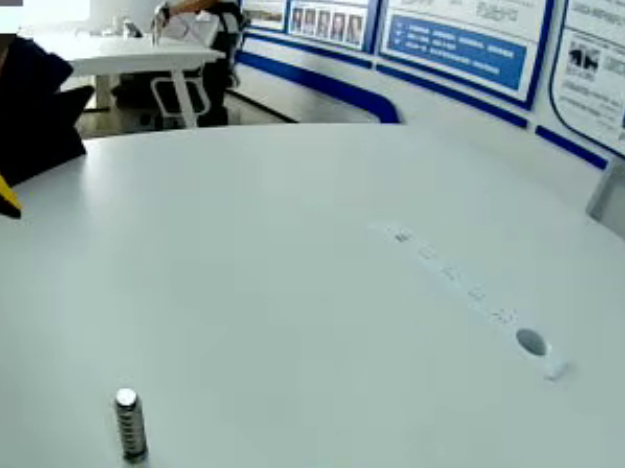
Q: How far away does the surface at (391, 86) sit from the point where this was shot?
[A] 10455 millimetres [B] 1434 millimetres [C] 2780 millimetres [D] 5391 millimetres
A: C
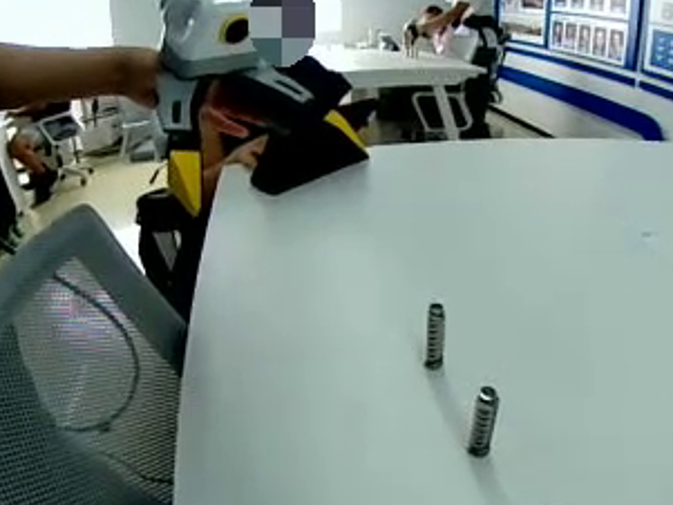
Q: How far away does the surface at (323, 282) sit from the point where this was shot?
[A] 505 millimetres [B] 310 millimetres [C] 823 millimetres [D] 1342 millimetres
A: A
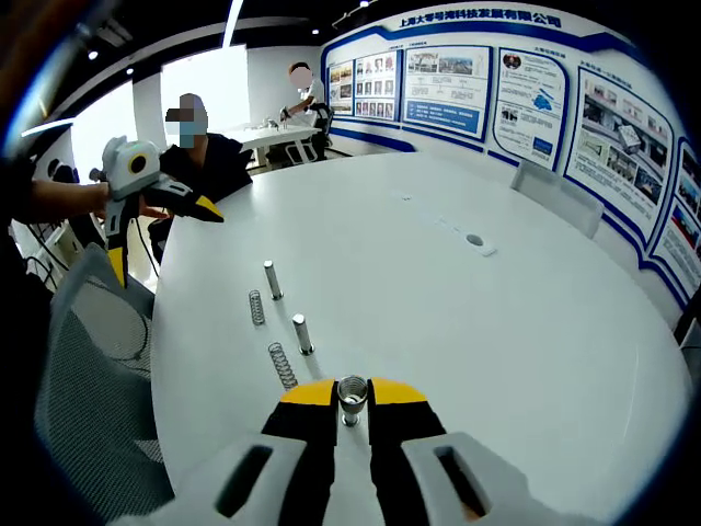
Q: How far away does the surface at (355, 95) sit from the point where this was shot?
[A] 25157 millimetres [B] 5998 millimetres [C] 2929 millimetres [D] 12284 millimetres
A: C
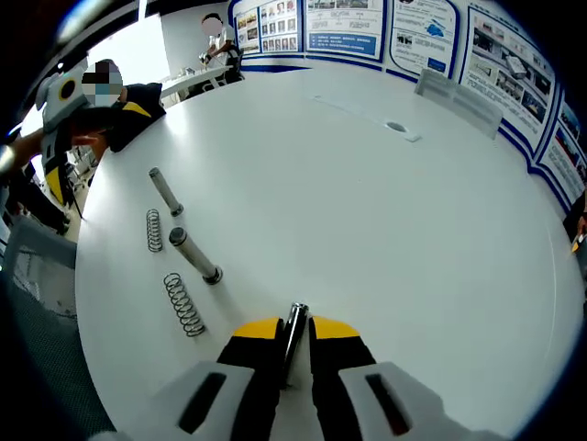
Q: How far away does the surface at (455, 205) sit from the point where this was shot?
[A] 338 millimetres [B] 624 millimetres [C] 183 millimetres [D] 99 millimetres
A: C
